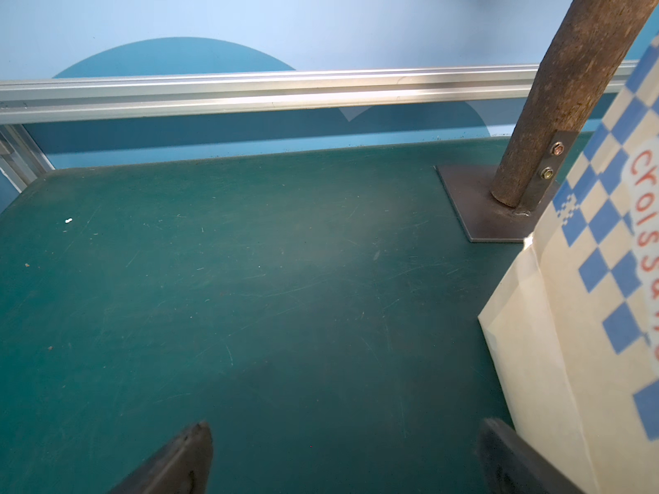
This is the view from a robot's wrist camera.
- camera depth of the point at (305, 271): 9.2 inches
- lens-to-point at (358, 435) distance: 5.9 inches
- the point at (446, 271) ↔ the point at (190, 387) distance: 8.0 inches
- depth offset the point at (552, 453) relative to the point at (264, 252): -5.6 inches
